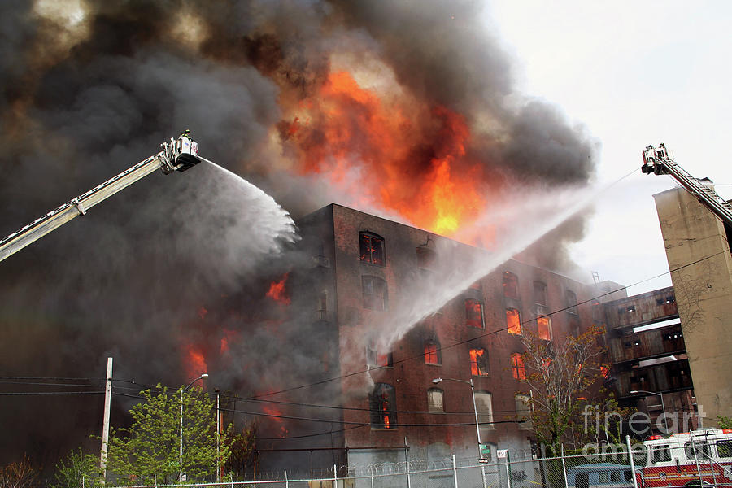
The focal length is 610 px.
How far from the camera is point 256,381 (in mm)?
37406

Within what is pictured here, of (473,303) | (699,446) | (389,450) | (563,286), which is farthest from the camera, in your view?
(563,286)

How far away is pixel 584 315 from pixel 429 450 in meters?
25.4

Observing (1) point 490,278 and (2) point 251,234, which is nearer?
(2) point 251,234

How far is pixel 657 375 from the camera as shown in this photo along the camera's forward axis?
5250 cm

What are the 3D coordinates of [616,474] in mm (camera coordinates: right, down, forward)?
(7462, 6879, 18281)

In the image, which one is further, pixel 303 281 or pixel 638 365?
pixel 638 365

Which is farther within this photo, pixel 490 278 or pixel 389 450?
pixel 490 278

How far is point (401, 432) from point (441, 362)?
6476 mm

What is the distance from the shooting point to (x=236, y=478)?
105ft

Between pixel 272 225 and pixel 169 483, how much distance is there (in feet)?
71.5

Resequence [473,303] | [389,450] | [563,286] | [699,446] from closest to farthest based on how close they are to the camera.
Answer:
[699,446] < [389,450] < [473,303] < [563,286]

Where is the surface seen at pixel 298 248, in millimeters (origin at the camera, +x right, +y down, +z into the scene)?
(-4329, 289, 39531)

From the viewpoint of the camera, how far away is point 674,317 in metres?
51.8

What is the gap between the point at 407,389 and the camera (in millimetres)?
38000

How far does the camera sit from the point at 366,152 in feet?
164

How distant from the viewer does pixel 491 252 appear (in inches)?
1939

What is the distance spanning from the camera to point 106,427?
67.7ft

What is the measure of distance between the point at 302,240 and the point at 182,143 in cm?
2243

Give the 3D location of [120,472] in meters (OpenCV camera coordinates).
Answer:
(-7.53, 7.03, 18.81)

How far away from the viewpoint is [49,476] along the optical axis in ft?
131

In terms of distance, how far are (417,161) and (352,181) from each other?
6674mm

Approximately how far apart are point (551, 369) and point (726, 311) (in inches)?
456
